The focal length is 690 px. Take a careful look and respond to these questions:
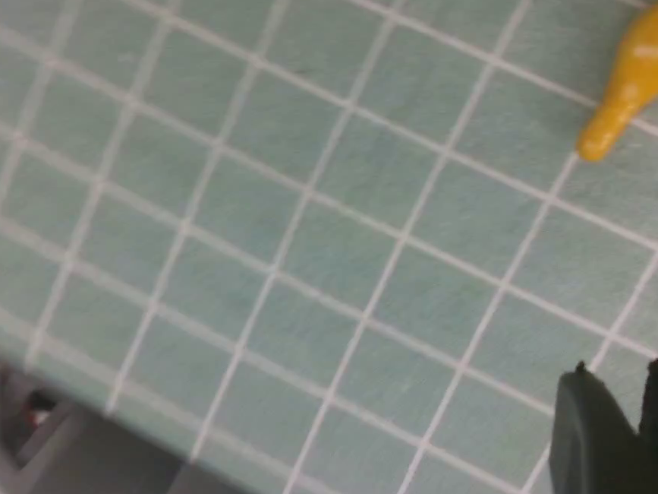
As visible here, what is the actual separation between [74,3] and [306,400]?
0.23 m

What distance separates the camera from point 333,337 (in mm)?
322

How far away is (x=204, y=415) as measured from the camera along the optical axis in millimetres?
344

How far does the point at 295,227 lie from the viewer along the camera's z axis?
32.3 cm

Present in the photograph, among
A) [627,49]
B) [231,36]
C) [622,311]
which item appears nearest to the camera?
[627,49]

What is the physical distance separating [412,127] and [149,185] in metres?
0.13

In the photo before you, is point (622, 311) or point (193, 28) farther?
point (193, 28)

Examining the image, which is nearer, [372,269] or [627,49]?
[627,49]

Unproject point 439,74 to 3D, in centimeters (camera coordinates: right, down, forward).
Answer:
(4.8, -7.5, 30.2)

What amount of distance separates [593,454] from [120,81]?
31.0 cm

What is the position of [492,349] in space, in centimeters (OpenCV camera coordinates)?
(7.3, 4.6, 30.3)

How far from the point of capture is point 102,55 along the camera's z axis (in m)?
0.35

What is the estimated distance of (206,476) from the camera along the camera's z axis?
0.35 metres

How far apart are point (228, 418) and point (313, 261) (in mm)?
91

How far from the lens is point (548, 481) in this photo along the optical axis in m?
0.30

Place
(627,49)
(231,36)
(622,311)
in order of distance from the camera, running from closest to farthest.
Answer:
(627,49) < (622,311) < (231,36)

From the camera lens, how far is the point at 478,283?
0.993ft

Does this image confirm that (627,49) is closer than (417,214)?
Yes

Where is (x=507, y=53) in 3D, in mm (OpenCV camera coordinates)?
(76, -82, 294)

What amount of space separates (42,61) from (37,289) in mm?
116

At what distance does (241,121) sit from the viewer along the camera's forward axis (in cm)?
32.7

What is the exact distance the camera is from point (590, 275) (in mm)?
290

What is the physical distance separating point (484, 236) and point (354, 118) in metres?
0.08
